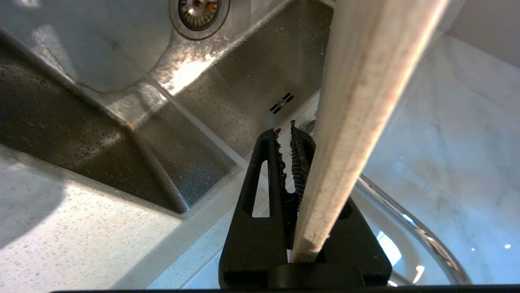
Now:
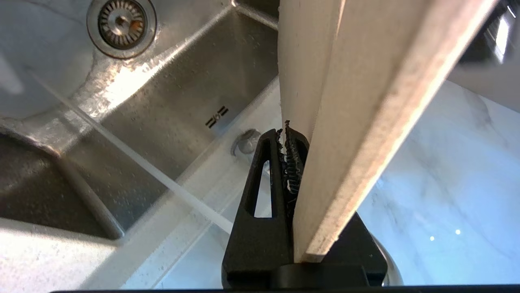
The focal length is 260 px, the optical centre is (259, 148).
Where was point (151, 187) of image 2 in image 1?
[215, 167]
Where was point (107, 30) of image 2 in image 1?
[185, 11]
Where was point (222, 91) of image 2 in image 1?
[287, 77]
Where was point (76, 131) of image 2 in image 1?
[149, 107]
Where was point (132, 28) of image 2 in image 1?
[207, 9]
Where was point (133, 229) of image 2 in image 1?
[197, 206]
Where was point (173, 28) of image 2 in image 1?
[243, 11]
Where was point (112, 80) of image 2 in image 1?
[184, 60]
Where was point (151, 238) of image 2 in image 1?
[210, 216]
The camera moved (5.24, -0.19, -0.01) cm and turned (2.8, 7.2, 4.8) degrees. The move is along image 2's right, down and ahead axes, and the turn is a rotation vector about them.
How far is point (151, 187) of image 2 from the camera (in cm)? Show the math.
In image 1: (215, 167)
Lens distortion: small
Without the rotation = (215, 167) rotated by (-2.8, -7.2, -4.8) degrees = (183, 186)
Shift in x = 183 − 151 = 32 px
Pixels from centre = 183 − 259 = -76 px
Depth = (focal length × move right − pixels from centre × move ahead) / shift = (260 × 5.24 − (-76) × (-0.01)) / 32 = (1362.4 − 0.76) / 32 = 1361.64 / 32 = 42.6 cm
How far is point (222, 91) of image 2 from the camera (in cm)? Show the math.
In image 1: (287, 77)
Lens distortion: small
Without the rotation = (287, 77) rotated by (-2.8, -7.2, -4.8) degrees = (249, 90)
Shift in x = 249 − 222 = 27 px
Pixels from centre = 249 − 259 = -10 px
Depth = (focal length × move right − pixels from centre × move ahead) / shift = (260 × 5.24 − (-10) × (-0.01)) / 27 = (1362.4 − 0.1) / 27 = 1362.3 / 27 = 50.5 cm
